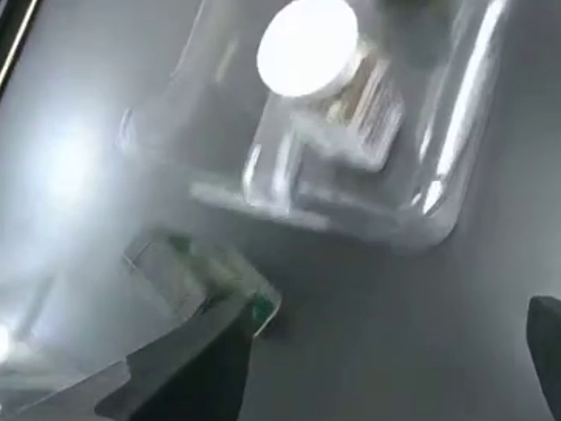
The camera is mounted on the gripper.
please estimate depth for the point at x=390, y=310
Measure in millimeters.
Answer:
293 millimeters
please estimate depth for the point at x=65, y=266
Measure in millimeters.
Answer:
402 millimeters
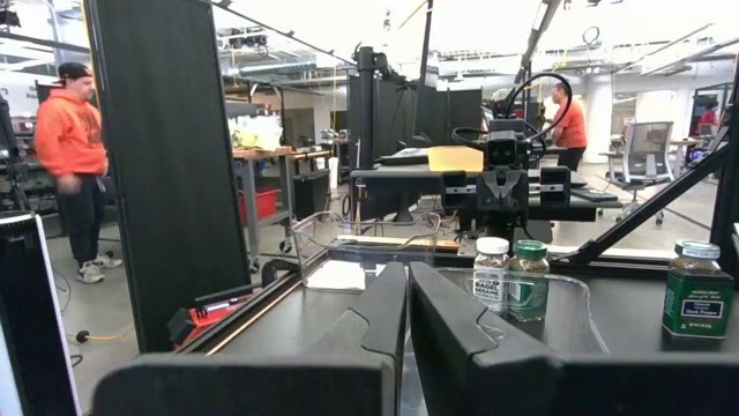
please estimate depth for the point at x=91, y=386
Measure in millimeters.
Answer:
1710 millimeters
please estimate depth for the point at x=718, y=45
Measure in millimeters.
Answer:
3636 millimeters
